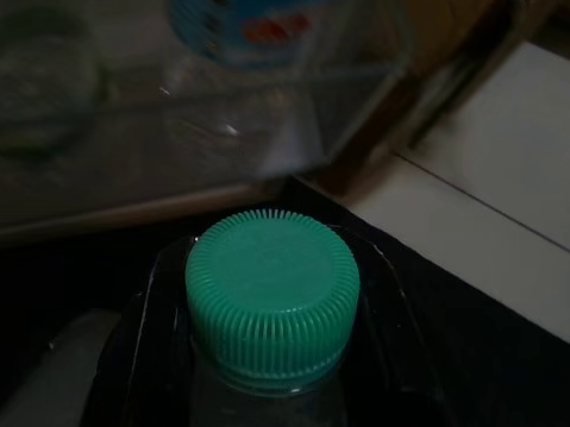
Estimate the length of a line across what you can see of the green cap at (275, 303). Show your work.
Physical size ≈ 2.5 cm
Edges: (188, 303), (357, 303)
Size in pixels = 357 - 188 = 169 px
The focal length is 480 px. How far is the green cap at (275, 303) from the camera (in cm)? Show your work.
Distance = focal length * physical size / size in pixels = 480 * 2.5 / 169 = 7.1 cm
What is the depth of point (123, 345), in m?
0.07
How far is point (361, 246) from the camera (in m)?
0.09
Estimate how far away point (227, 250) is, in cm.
7.7
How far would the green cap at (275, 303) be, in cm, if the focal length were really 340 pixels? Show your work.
Distance = focal length * physical size / size in pixels = 340 * 2.5 / 169 = 5.0 cm
